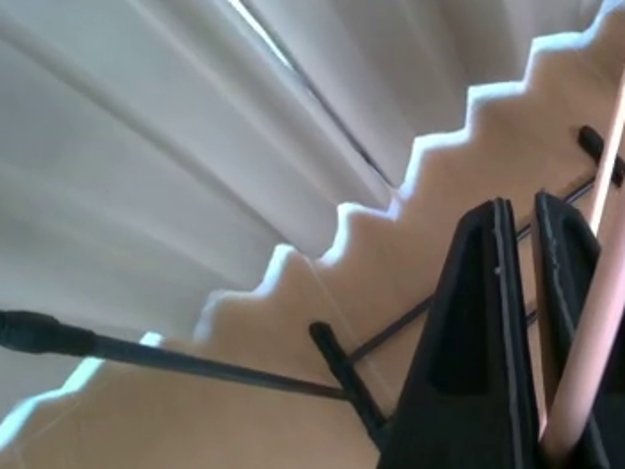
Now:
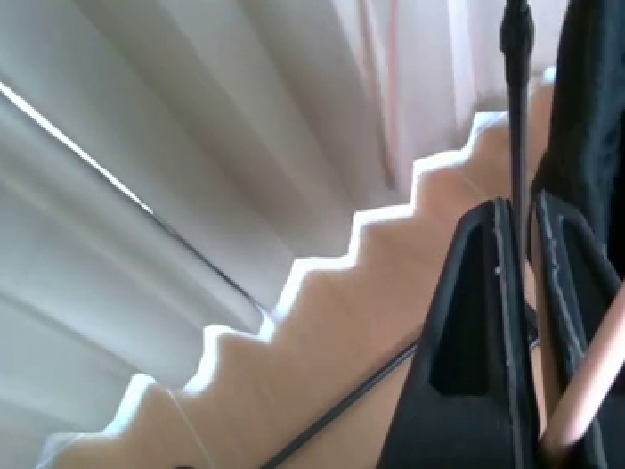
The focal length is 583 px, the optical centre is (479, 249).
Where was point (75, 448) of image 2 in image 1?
[232, 304]
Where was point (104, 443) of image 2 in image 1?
[254, 301]
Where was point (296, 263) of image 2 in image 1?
[416, 141]
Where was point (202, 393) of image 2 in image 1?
[335, 263]
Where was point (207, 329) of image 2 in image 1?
[340, 205]
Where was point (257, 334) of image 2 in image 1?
[385, 208]
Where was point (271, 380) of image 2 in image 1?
[396, 252]
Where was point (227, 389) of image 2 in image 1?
[356, 261]
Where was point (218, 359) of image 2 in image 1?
[348, 233]
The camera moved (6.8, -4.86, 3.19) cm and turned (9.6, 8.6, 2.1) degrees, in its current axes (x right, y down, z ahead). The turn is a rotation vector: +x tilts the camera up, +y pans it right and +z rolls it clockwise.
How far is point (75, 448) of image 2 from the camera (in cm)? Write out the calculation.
In image 1: (232, 304)
Lens distortion: too large to triangulate
Depth by eye: about 128.3 cm
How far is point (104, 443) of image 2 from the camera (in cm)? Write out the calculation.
In image 1: (254, 301)
Lens distortion: too large to triangulate
Depth by eye: about 128.1 cm
